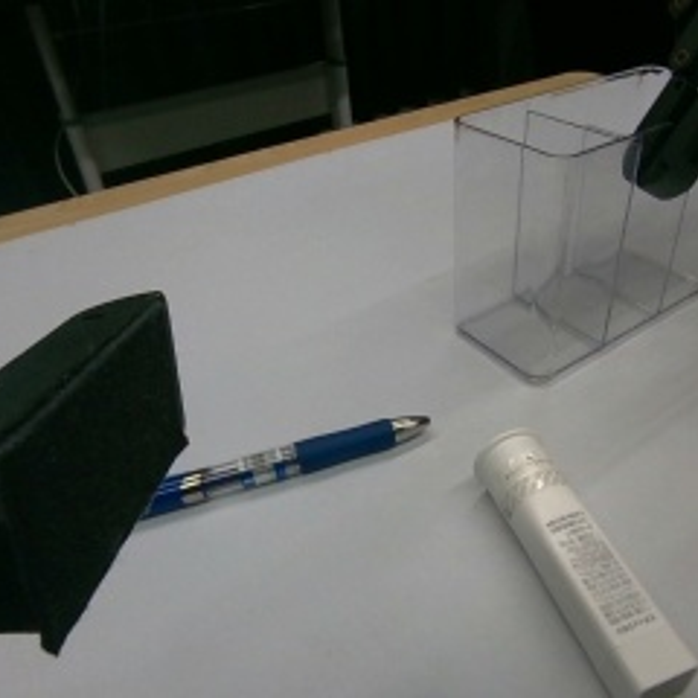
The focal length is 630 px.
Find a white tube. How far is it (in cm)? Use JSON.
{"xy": [641, 658], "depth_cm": 16.4}
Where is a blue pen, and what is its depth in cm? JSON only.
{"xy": [193, 487], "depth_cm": 23.3}
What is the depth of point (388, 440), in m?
0.250
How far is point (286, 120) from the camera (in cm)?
186.5
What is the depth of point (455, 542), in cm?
21.8
